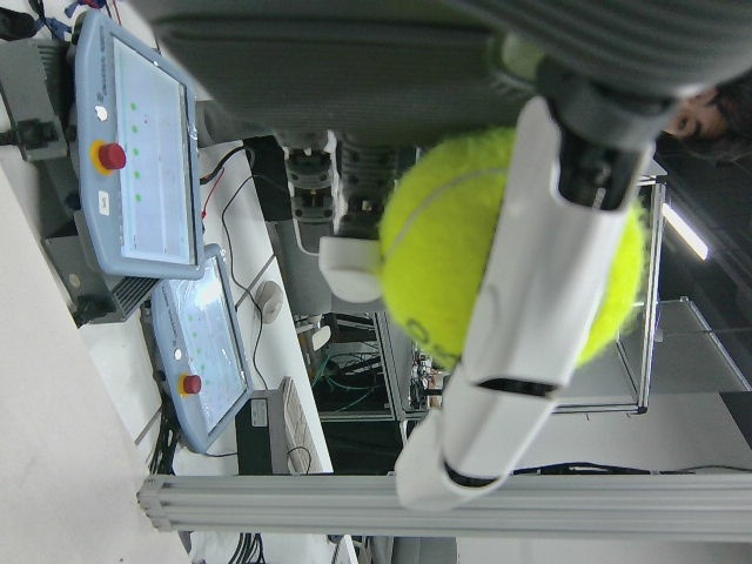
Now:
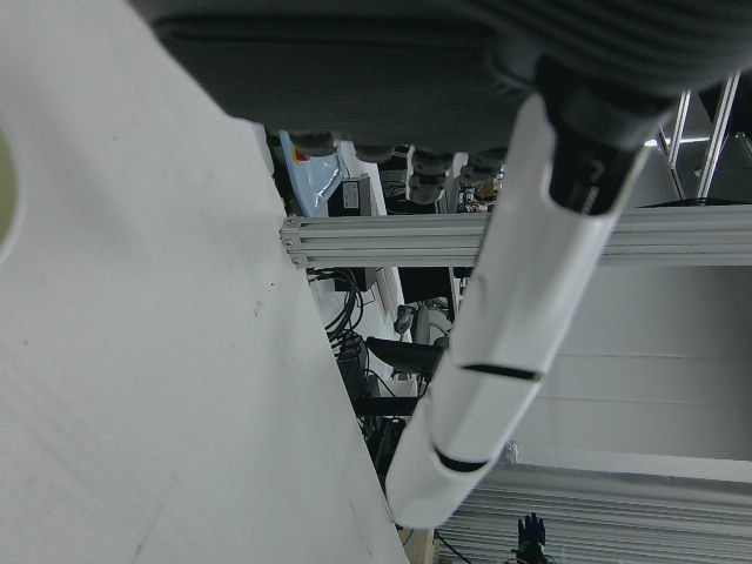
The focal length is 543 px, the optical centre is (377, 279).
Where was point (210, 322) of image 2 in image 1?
out of view
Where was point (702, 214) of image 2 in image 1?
[569, 491]
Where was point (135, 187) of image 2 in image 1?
out of view
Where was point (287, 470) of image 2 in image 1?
out of view
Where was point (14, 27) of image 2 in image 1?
out of view
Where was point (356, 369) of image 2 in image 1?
out of view
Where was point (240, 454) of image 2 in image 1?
out of view
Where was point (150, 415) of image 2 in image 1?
out of view
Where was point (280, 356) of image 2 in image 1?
out of view
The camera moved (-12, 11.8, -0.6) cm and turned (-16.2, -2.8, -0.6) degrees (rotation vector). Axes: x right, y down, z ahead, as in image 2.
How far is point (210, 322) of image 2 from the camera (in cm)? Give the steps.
Same point in image 1: out of view, so can't triangulate
Depth by eye ≈ 54.0 cm
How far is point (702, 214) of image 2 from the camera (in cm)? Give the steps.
Same point in image 1: (569, 491)
Lens distortion: small
With the camera's turn undone = (569, 491) rotated by (16.2, 2.8, 0.6) degrees = (584, 332)
Disparity in x = 584 − 702 = -118 px
Pixels from centre = 584 − 377 = 207 px
Depth = (focal length × move right − pixels from centre × move ahead) / disparity = (543 × (-12) − 207 × (-0.6)) / (-118) = (-6516 − (-124.2)) / (-118) = -6391.8 / (-118) = 54.2 cm
